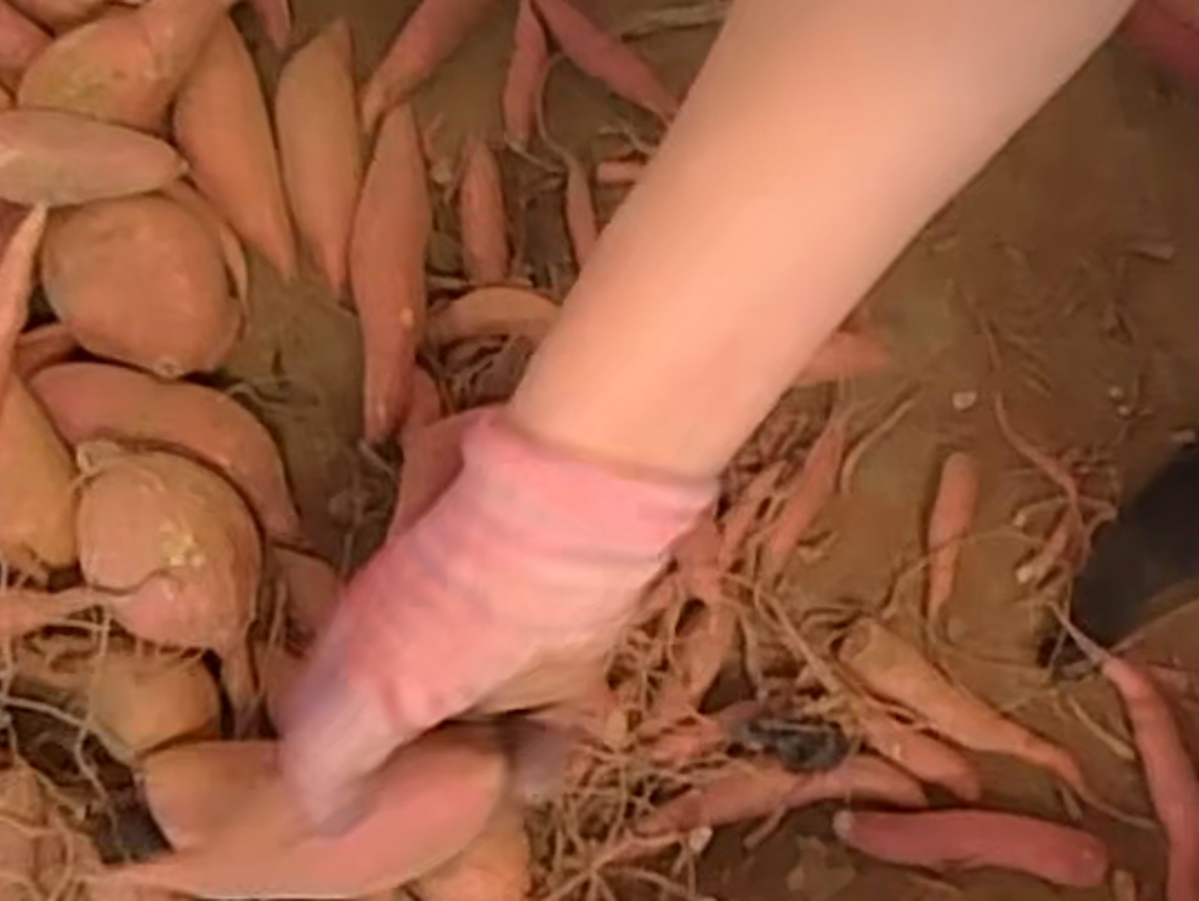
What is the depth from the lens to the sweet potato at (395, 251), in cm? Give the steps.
Edges: (400, 104), (376, 443)
Real span parallel to the image plane ≈ 14.0 cm
Span in pixels = √((400 - 376)² + (443 - 104)²) = 340 px
Focal length ≈ 1450 px
Depth = focal length × real span / span in pixels = 1450 × 14.0 / 340 = 59.7 cm
